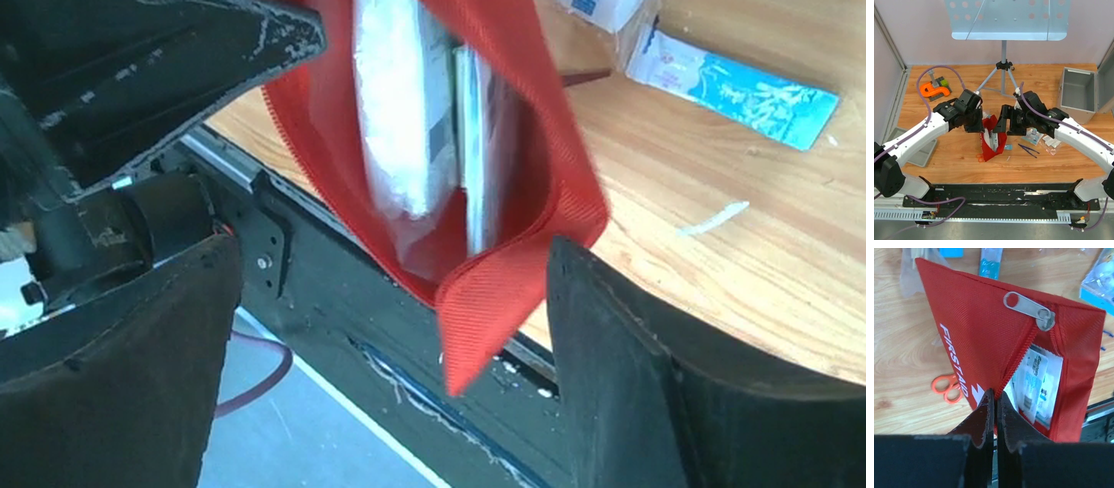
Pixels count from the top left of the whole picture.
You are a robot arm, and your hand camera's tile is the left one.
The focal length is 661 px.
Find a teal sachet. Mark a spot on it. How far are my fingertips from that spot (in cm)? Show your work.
Where the fingertips would meet: at (385, 249), depth ~ 14.9 cm
Teal sachet: at (734, 88), depth ~ 25.3 cm
Forward = object depth - fingertip depth = 25.3 - 14.9 = 10.4 cm
Right of the fingertips ~ 13.1 cm
Down from the fingertips ~ -4.9 cm
Total distance = sqrt(forward**2 + right**2 + down**2) = sqrt(10.4**2 + 13.1**2 + (-4.9)**2) = 17.4 cm
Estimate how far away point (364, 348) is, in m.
0.45
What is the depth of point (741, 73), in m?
0.25
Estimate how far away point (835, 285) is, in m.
0.26
